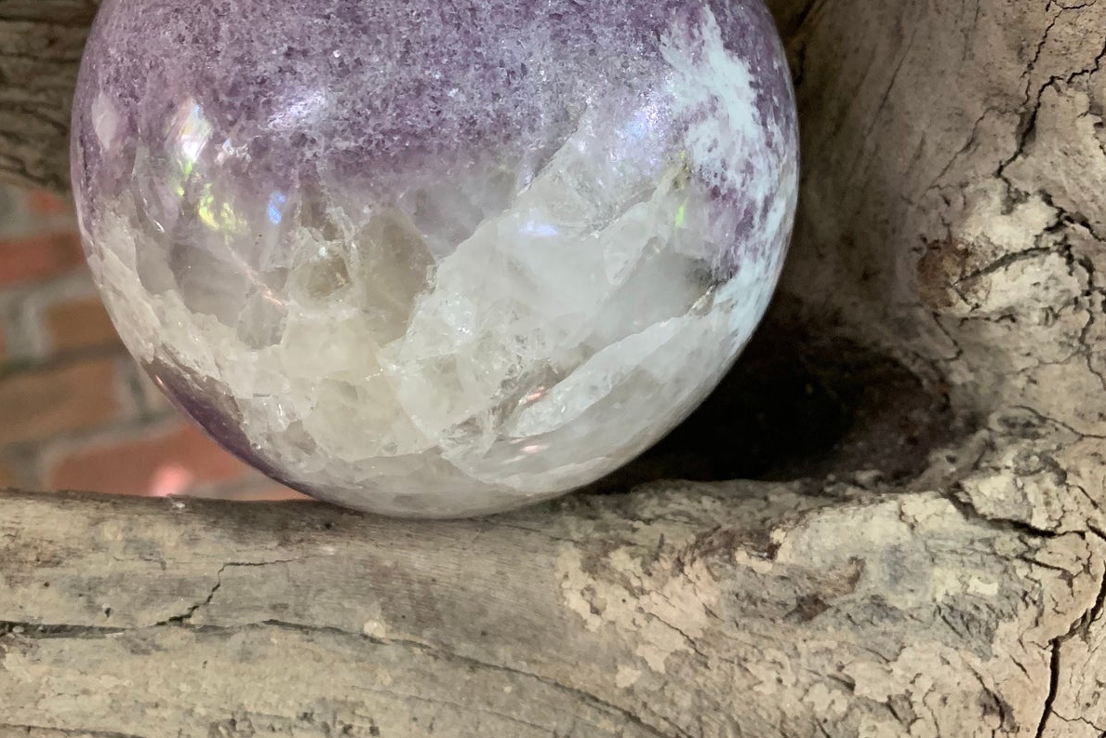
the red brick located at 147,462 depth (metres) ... 1.7
